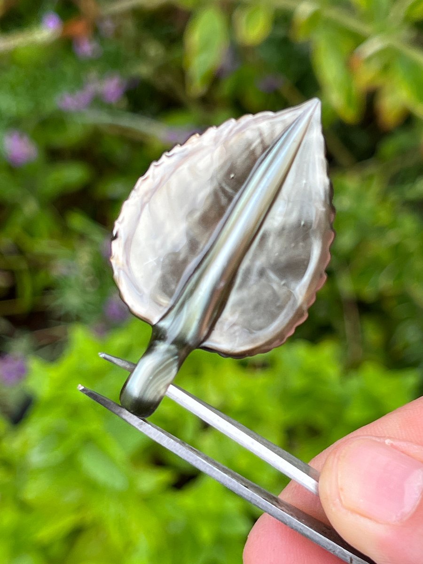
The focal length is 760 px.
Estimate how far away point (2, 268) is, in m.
0.44
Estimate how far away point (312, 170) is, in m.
0.20
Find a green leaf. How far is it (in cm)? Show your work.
Location: (337, 71)
Endpoints: (325, 22), (352, 123)
Size in pixels = sqrt((352 - 325)^2 + (123 - 22)^2) = 105 px
Physical size ≈ 4.2 cm
Depth = focal length * physical size / size in pixels = 760 * 4.2 / 105 = 30.4 cm
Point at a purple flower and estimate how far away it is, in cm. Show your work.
Location: (77, 99)
Endpoints: (59, 107), (95, 90)
Size in pixels = sqrt((95 - 59)^2 + (107 - 90)^2) = 40 px
Physical size ≈ 2.0 cm
Depth = focal length * physical size / size in pixels = 760 * 2.0 / 40 = 38.0 cm
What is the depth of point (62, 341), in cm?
45.2
